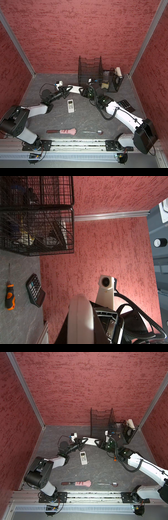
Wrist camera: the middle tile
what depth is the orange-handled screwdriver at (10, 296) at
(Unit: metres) About 0.317 metres
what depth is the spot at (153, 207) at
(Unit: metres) About 0.775 metres
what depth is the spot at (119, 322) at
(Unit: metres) About 0.202 metres
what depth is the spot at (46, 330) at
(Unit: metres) About 0.683 metres
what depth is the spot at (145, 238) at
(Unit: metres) About 0.842 metres
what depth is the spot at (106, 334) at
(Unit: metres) About 0.064 metres
